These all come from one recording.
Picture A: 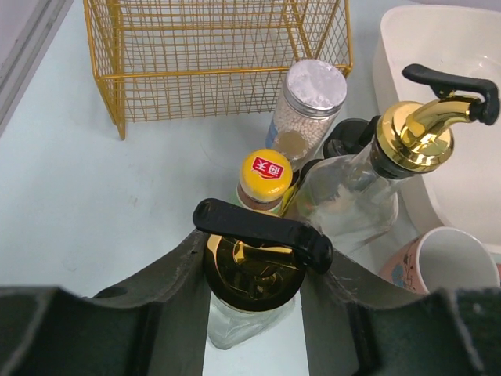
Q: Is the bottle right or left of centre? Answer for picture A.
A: right
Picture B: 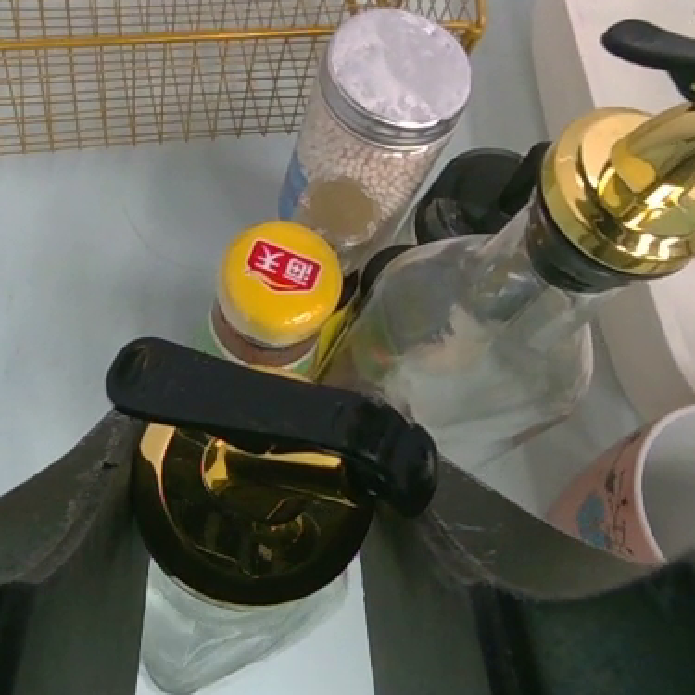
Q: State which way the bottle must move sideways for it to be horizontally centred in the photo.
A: left
